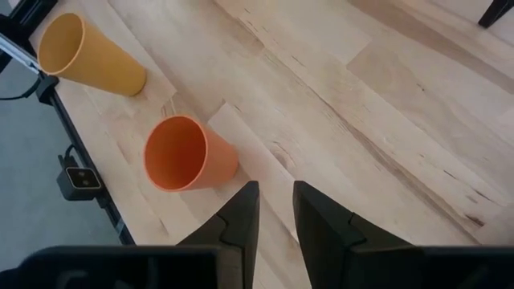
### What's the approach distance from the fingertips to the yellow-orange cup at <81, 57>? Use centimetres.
Around 24.3 centimetres forward.

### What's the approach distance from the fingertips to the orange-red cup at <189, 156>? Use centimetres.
Around 20.8 centimetres forward.

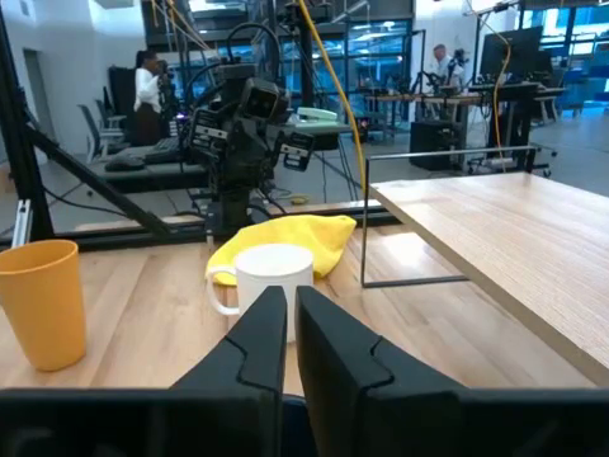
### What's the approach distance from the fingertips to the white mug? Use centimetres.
Around 30.1 centimetres forward.

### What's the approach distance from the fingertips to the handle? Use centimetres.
Around 33.7 centimetres forward.

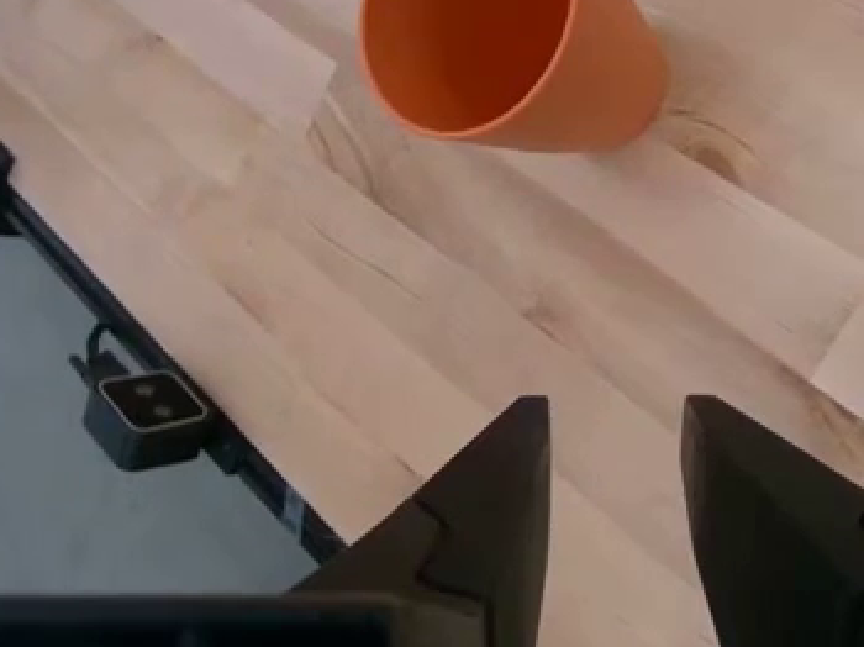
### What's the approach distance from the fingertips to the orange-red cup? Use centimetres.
Around 22.9 centimetres forward.

